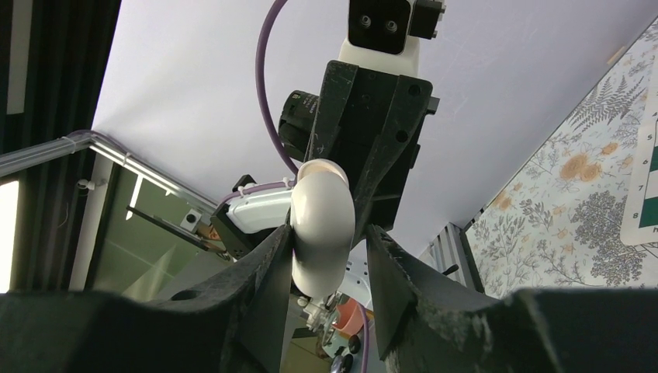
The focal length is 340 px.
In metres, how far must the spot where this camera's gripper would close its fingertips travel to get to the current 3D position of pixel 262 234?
0.37

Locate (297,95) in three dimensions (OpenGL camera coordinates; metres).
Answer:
(-0.034, 0.093, -0.327)

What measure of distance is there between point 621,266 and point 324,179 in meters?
0.39

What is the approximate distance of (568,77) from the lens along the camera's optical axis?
64.4 centimetres

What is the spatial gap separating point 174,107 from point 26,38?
1595 millimetres

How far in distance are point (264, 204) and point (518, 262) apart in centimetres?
38.9

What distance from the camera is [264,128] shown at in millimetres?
804

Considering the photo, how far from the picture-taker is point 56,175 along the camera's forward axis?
2453 mm

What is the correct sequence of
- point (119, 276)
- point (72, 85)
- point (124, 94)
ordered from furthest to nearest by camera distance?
1. point (119, 276)
2. point (72, 85)
3. point (124, 94)

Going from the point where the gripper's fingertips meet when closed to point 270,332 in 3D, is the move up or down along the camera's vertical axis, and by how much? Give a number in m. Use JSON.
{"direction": "down", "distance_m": 0.021}

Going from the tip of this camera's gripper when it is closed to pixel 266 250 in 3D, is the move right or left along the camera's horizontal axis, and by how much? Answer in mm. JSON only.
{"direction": "left", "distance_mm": 20}

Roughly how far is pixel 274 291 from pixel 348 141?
151mm

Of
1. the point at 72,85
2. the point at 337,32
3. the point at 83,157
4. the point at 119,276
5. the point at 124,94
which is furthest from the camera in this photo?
the point at 119,276

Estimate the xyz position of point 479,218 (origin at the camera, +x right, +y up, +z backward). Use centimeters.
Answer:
(30.4, -5.8, -68.8)

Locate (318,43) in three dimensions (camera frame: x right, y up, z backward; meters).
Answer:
(-0.029, 0.307, -0.703)

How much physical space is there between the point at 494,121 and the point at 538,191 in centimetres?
20.9

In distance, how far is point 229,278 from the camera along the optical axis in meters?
0.09

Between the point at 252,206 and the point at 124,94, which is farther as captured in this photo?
the point at 124,94

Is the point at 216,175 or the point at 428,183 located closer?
the point at 428,183

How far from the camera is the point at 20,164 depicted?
716 mm

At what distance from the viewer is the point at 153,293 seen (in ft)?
11.16

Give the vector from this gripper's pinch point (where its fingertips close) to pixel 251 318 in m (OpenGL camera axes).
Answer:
(-0.017, -0.009, 0.077)

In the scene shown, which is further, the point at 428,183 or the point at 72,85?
the point at 72,85

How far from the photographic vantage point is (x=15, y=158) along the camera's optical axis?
709 millimetres

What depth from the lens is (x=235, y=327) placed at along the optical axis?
0.202ft

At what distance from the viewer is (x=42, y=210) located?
2510mm

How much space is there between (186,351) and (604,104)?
2.170ft
